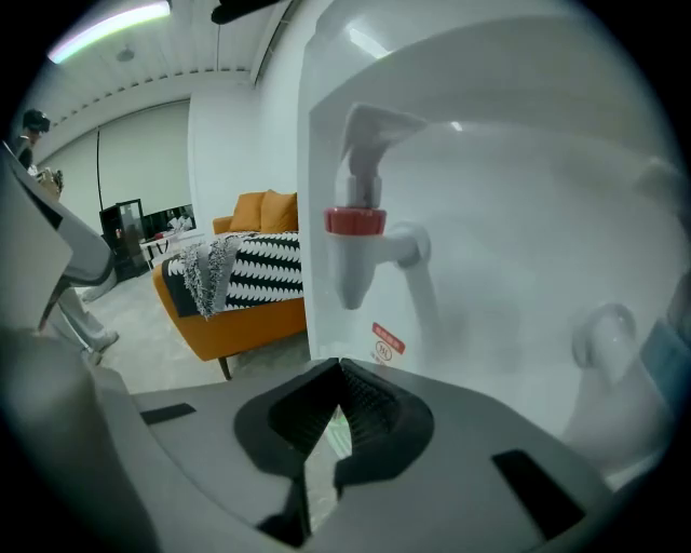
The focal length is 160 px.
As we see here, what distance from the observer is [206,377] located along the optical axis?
551 millimetres

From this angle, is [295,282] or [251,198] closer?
[295,282]

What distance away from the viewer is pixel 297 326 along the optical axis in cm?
64.6

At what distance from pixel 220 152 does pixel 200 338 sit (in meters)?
2.633

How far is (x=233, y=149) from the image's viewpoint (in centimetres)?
170.4

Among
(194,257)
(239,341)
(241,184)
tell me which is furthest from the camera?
(241,184)

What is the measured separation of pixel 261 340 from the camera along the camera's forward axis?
1.897 feet

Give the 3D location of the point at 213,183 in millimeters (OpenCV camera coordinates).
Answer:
(-1881, -1380, 1784)

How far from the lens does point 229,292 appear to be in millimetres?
407

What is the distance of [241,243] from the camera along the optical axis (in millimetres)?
429

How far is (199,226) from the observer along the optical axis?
1934 mm

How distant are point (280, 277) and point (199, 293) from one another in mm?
236

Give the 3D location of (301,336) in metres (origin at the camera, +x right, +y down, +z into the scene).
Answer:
(-0.226, 0.317, 0.846)

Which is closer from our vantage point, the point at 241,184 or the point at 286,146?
the point at 286,146

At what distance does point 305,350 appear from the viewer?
2.531 ft

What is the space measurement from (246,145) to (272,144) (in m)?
1.077

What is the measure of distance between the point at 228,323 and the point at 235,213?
1.560 metres
